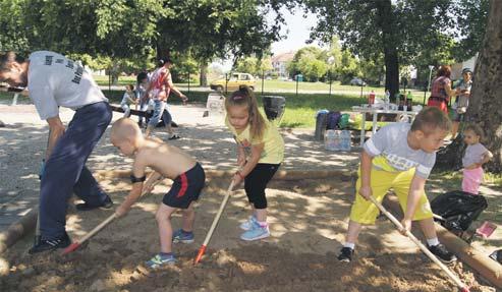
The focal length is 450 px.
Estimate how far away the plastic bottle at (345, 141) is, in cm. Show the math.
Edge pixels: (345, 130), (346, 150)
Physical size: about 40.2 cm
Size in the image = sqrt((346 - 345)^2 + (150 - 130)^2) = 20 px
Depth = focal length * physical size / size in the image = 450 * 40.2 / 20 = 904.5 cm
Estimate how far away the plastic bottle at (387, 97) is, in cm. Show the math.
Edge pixels: (387, 89), (387, 104)
Physical size: about 30.5 cm
Size in the image = 104 - 89 = 15 px
Depth = focal length * physical size / size in the image = 450 * 30.5 / 15 = 915.0 cm
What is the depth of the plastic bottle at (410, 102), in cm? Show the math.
Edge pixels: (409, 91), (409, 110)
Physical size: about 38.9 cm
Size in the image = 110 - 91 = 19 px
Depth = focal length * physical size / size in the image = 450 * 38.9 / 19 = 921.3 cm
